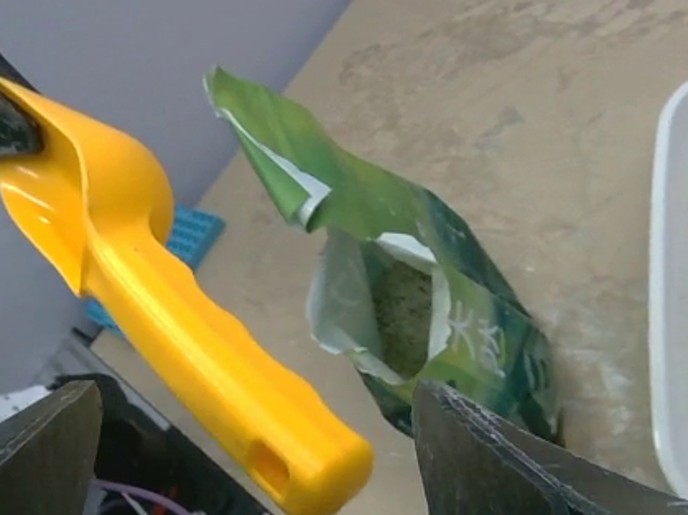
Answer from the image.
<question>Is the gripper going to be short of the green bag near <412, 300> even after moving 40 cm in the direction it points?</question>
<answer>no</answer>
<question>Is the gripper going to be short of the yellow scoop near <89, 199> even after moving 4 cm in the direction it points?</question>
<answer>yes</answer>
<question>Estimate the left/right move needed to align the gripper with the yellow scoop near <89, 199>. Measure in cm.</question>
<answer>5.1 to the left</answer>
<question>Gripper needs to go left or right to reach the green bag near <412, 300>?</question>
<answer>right</answer>
